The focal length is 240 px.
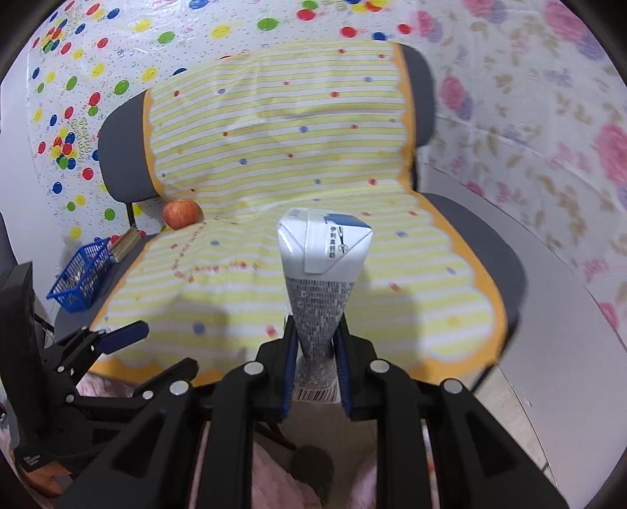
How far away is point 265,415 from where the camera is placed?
0.061 metres

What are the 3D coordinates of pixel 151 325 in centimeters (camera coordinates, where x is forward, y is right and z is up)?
(24.0, -19.5, -7.5)

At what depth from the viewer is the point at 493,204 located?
0.490 meters

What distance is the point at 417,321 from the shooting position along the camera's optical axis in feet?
0.718

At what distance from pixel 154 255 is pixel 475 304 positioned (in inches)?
20.19

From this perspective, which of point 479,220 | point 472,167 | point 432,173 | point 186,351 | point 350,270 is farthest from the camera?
point 432,173

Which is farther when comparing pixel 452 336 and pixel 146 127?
pixel 146 127

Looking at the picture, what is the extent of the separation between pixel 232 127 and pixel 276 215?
200mm

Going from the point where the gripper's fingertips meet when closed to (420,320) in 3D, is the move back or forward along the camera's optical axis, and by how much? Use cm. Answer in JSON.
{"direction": "forward", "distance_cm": 8.9}

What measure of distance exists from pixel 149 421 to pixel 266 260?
266 millimetres

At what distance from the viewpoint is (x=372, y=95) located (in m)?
0.377

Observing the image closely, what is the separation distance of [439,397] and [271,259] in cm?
27.3

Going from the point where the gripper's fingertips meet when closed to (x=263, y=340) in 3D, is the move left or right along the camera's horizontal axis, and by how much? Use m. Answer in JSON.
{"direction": "left", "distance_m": 0.049}

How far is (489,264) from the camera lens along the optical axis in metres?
0.252

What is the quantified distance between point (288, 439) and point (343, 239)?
0.632 meters

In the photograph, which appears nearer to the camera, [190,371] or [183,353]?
[190,371]

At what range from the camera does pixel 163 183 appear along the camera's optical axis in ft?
1.470

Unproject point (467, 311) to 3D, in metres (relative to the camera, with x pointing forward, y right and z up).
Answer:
(0.214, 0.163, -0.050)

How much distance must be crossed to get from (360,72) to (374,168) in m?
0.212

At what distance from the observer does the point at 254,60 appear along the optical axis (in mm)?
346

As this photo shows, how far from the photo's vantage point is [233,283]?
273mm

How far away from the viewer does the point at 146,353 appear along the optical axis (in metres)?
0.216

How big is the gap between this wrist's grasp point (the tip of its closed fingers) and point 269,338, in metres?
0.113

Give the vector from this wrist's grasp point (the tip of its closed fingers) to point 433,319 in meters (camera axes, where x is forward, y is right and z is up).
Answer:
(0.088, 0.120, -0.019)

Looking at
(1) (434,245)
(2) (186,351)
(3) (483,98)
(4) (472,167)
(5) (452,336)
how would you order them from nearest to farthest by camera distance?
1. (5) (452,336)
2. (2) (186,351)
3. (1) (434,245)
4. (3) (483,98)
5. (4) (472,167)

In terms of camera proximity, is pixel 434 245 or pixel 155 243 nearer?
pixel 434 245

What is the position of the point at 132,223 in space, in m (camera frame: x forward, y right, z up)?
(0.502, -0.475, 0.107)
